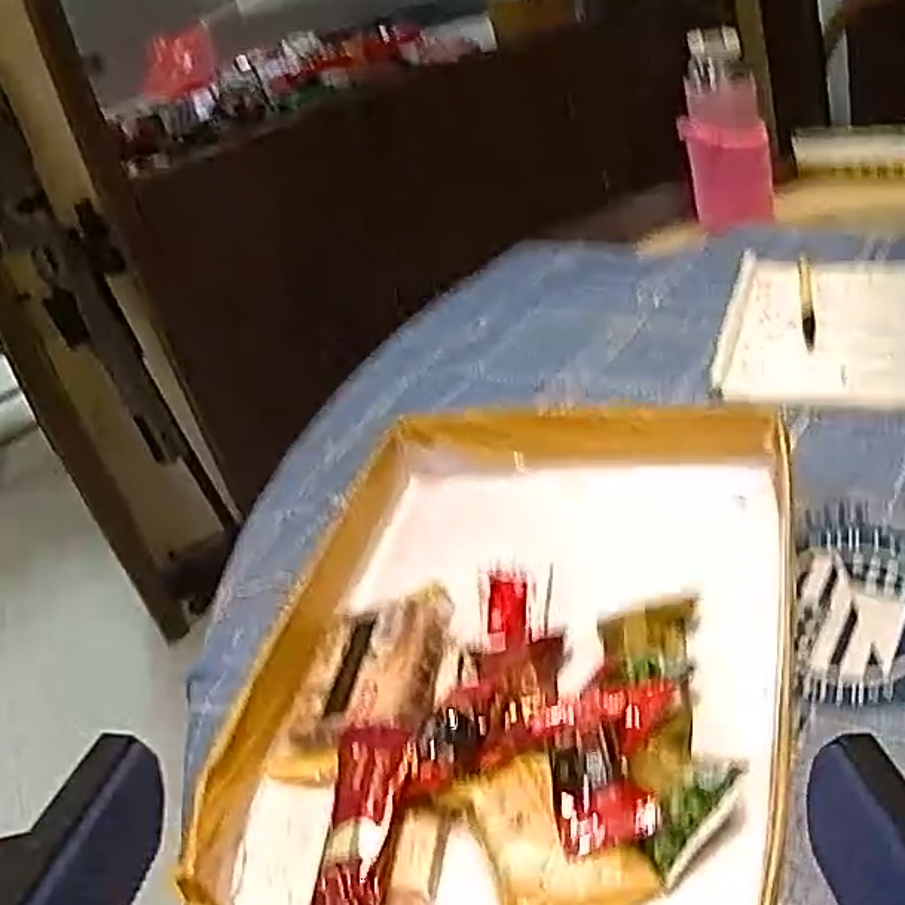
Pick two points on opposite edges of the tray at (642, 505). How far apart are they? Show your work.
Actual size ≈ 23.8 cm
Edge pixels: (251, 673), (788, 707)
Size in the image = √((788 - 251)² + (707 - 673)²) = 538 px
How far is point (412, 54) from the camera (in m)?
1.45
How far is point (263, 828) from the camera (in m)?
0.38
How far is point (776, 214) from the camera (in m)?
0.83
